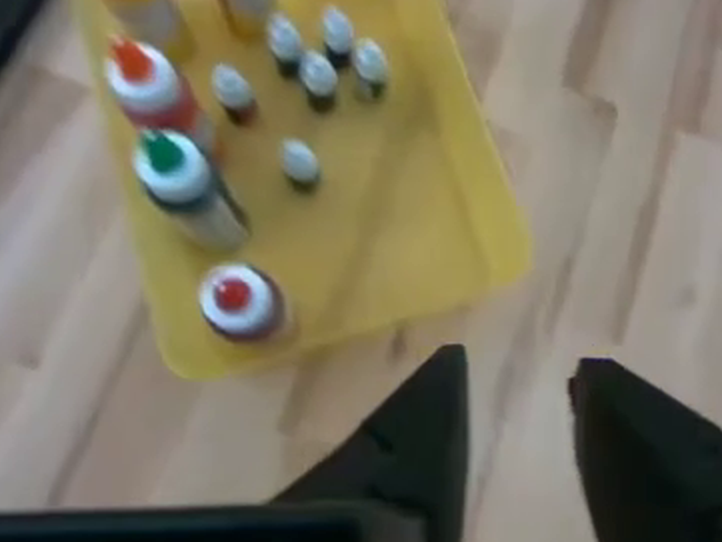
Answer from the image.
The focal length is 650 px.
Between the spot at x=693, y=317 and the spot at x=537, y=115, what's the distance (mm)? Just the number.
164
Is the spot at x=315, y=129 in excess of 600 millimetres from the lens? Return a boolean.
false
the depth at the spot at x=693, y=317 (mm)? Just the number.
377
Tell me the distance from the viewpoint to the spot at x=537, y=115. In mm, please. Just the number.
411
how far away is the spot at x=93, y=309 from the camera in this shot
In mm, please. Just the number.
389
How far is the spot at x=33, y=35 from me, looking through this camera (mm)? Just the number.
429
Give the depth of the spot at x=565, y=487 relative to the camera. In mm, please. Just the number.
357
